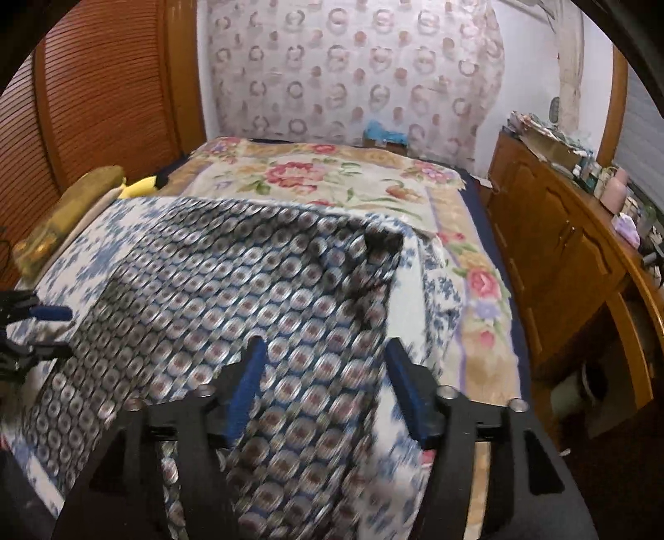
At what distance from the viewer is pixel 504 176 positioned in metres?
1.381

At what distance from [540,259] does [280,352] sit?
1.373 meters

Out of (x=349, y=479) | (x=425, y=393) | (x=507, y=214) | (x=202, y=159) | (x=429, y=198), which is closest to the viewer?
(x=425, y=393)

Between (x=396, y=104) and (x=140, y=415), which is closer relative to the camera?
(x=140, y=415)

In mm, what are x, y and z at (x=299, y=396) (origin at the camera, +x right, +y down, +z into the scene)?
(-16, 75, 146)

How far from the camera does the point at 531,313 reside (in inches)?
38.61

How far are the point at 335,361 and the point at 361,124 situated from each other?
1.964 meters

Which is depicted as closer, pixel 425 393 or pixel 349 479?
pixel 425 393

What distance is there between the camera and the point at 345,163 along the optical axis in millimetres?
1117

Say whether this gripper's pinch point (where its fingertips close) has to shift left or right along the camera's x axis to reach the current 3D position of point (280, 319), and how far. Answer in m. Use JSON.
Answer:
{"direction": "left", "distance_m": 0.034}

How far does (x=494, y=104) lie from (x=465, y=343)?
188.4cm

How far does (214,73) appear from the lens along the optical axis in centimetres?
151.4

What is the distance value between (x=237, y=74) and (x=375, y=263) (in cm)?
222.3

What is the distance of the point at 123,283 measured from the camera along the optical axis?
0.655 feet

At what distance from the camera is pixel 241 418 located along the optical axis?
2.80 inches

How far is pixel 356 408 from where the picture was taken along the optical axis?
0.446 ft

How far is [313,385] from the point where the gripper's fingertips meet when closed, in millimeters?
40

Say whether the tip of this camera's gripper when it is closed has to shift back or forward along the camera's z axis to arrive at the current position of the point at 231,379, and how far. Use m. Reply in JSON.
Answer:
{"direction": "back", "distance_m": 0.049}

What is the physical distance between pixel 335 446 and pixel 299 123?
6.959 ft

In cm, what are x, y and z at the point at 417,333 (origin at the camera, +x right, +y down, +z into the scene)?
(7.5, 4.7, 19.6)

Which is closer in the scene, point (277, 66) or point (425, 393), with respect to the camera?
point (425, 393)

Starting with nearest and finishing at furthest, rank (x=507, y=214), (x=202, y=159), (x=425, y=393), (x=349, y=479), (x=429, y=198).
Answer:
(x=425, y=393)
(x=349, y=479)
(x=429, y=198)
(x=202, y=159)
(x=507, y=214)

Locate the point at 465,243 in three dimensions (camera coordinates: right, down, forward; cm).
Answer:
(44.4, -10.2, 72.6)

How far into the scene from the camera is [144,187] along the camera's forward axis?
659mm

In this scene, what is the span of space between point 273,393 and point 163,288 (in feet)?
0.464

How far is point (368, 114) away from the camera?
5.319 ft

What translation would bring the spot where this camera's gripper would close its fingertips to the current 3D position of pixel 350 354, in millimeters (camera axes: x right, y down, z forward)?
(15, 15, 33)
